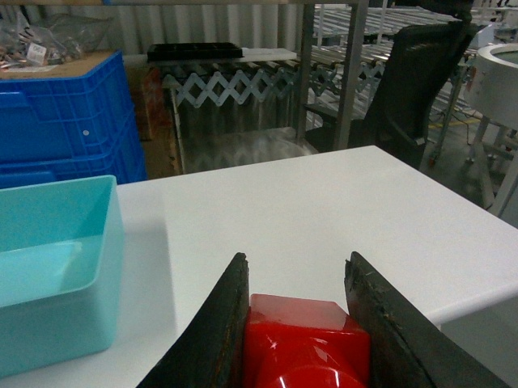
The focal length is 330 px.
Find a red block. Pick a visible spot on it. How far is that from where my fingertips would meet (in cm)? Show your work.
Where the fingertips would meet: pixel (292, 275), depth ≈ 10.1 cm
Red block: pixel (303, 343), depth ≈ 7.3 cm
Forward = object depth − fingertip depth = 7.3 − 10.1 = -2.8 cm
Right of the fingertips ≈ 0.0 cm
Down from the fingertips ≈ 0.9 cm
Straight-line distance = √(forward² + right² + down²) = √((-2.8)² + 0.0² + 0.9²) = 2.9 cm
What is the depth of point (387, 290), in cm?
8.1
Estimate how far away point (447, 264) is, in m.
0.484
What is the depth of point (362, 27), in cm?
102.2
